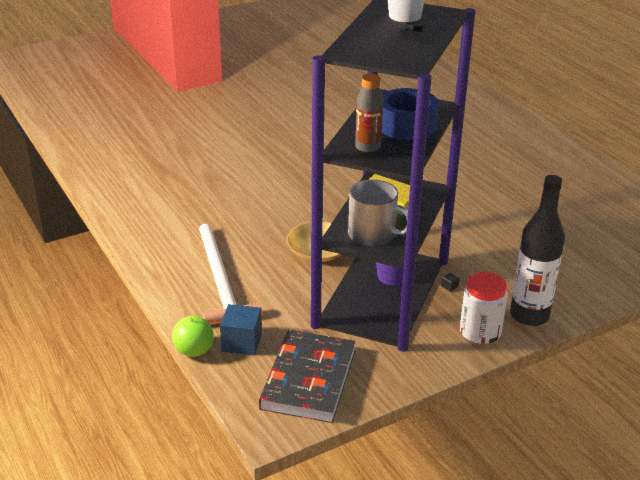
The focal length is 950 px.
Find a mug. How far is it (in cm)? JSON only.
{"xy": [374, 217], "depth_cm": 165.5}
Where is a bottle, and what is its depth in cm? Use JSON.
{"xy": [369, 114], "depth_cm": 156.6}
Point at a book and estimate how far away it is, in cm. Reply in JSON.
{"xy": [308, 376], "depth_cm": 164.8}
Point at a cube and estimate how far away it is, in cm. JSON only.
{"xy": [450, 282], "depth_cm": 187.4}
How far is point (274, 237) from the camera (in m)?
2.035
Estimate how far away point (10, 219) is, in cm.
344.9
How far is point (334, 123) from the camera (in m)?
2.460
